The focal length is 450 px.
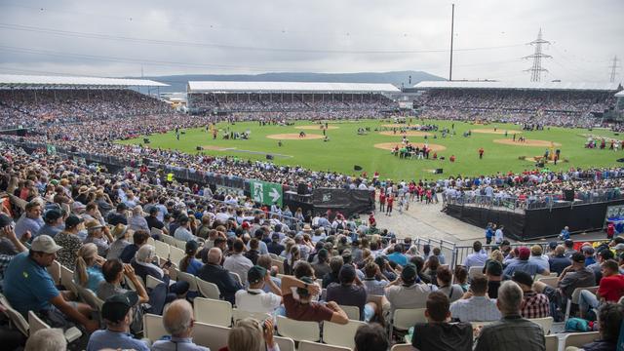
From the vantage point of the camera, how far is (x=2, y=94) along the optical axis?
6588cm

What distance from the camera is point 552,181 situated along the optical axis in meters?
29.7

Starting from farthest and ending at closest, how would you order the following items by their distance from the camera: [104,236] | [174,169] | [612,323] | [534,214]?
1. [174,169]
2. [534,214]
3. [104,236]
4. [612,323]

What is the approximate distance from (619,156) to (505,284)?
47.6 metres

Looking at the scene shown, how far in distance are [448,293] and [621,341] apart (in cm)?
259

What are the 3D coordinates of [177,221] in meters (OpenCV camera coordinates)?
(-3.63, 1.26, 12.23)

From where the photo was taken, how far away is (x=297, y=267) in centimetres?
687

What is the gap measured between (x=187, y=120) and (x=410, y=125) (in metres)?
36.9

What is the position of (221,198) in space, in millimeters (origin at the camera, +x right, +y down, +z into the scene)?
(-4518, 1148, 22609)

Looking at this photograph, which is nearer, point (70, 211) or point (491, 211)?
point (70, 211)

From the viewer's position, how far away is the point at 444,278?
643 cm

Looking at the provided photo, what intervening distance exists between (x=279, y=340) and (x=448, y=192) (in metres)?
22.5

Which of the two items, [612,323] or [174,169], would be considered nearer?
[612,323]

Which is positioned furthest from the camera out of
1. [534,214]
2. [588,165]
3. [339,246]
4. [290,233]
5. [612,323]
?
[588,165]

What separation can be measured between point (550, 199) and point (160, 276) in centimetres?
2037

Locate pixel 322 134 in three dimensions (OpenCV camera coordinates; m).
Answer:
(1.41, -5.71, 62.22)

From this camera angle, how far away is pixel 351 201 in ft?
79.3

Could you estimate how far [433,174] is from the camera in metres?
35.2

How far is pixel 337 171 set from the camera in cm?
3619

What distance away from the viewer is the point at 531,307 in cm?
597

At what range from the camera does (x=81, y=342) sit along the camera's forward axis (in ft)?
18.8

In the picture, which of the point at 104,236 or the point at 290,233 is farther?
the point at 290,233

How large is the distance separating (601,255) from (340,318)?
254 inches
